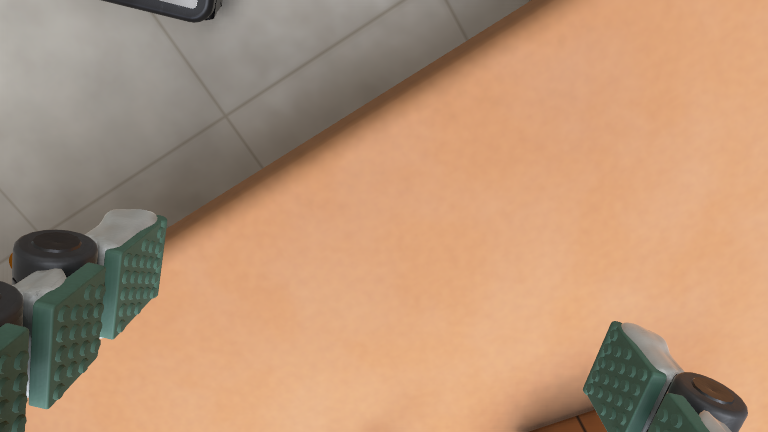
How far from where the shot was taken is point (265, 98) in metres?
0.969

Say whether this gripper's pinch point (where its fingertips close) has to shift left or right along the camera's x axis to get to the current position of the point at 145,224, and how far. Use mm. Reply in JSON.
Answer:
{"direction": "left", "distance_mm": 56}

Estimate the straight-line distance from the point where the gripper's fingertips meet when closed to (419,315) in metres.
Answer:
0.136

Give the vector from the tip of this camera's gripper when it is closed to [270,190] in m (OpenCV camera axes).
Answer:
(-0.052, -0.035, 0.110)

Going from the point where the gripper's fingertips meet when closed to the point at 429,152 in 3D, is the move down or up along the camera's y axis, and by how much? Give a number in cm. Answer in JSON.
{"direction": "up", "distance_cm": 5.2}

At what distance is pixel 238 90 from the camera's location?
963 mm

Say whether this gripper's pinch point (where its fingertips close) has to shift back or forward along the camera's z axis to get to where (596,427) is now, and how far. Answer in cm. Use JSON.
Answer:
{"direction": "forward", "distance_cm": 14.0}

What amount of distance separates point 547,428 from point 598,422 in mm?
26

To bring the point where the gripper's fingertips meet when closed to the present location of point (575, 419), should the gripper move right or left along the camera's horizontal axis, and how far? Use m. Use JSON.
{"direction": "right", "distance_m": 0.101}

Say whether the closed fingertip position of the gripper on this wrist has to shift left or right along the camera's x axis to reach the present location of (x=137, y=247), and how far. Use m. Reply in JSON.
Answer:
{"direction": "left", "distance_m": 0.055}

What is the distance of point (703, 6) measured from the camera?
235 millimetres

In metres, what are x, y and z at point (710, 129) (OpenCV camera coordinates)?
(0.147, -0.039, 0.253)

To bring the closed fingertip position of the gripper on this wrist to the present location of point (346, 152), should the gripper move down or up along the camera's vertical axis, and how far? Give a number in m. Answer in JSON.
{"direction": "up", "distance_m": 0.052}

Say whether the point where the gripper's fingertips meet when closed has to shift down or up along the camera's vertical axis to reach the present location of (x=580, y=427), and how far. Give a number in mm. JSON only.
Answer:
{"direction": "down", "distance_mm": 86}

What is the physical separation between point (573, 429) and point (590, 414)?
0.013 meters

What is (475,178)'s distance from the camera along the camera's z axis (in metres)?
0.257

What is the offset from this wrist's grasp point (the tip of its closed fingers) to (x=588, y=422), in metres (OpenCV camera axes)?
(0.106, 0.084, 0.145)

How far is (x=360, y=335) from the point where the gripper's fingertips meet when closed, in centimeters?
14.1

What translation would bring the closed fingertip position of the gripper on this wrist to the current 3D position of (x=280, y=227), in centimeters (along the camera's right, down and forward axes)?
(-4.9, -1.8, 11.4)
